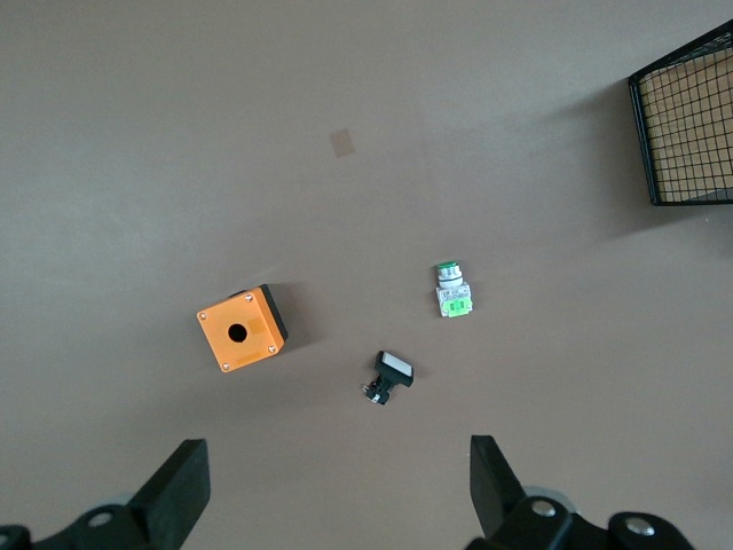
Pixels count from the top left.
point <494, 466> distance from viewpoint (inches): 5.0
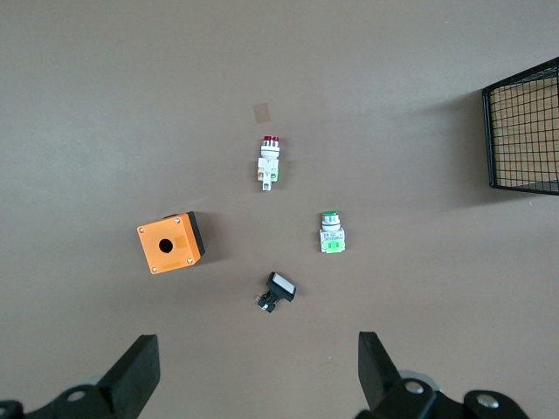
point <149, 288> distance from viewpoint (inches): 23.0
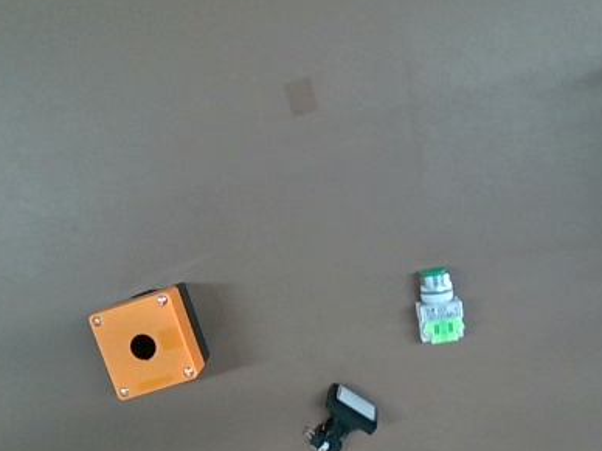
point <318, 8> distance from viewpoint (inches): 21.1
